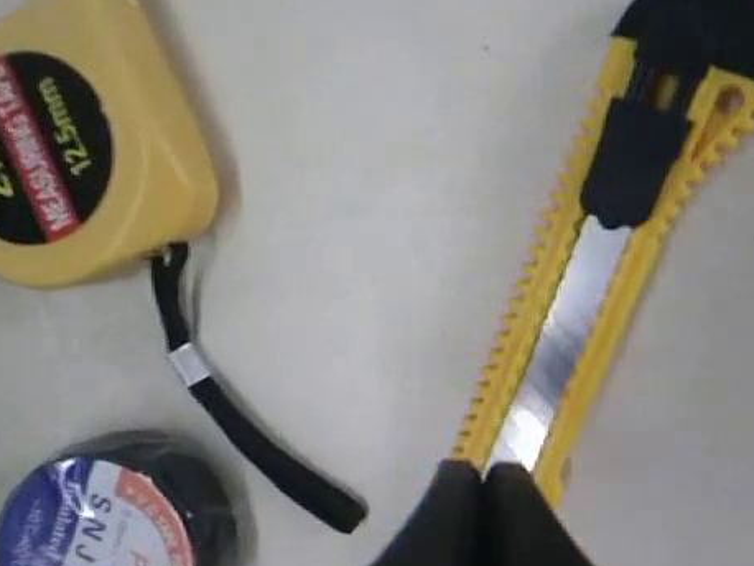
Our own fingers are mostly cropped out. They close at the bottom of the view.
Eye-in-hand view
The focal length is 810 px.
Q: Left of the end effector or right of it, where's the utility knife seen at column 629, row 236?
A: Right, as far as I can tell.
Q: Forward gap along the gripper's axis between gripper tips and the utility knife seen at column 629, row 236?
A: Around 6.1 centimetres forward.
